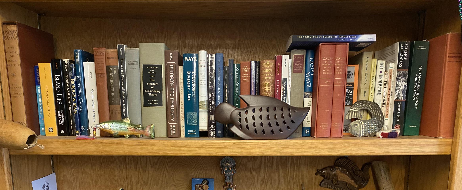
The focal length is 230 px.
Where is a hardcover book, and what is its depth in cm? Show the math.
Location: (415, 87)
Edge pixels: (409, 134), (421, 41)
Size in pixels = √((421 − 409)² + (134 − 41)²) = 94 px
Physical size ≈ 25.2 cm
Distance from the camera = focal length × physical size ÷ size in pixels = 230 × 25.2 ÷ 94 = 61.7 cm
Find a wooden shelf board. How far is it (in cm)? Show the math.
Location: (242, 145)
Edge pixels: (10, 151), (449, 145)
Size in pixels = √((449 − 10)² + (151 − 145)²) = 439 px
Physical size ≈ 111.7 cm
Distance from the camera = focal length × physical size ÷ size in pixels = 230 × 111.7 ÷ 439 = 58.5 cm
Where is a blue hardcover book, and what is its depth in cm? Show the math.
Location: (320, 38)
Edge pixels: (285, 44), (375, 39)
Size in pixels = √((375 − 285)² + (44 − 39)²) = 90 px
Physical size ≈ 22.9 cm
Distance from the camera = focal length × physical size ÷ size in pixels = 230 × 22.9 ÷ 90 = 58.5 cm
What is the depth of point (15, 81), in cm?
61.0
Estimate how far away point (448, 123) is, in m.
0.594
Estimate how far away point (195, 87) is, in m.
0.629
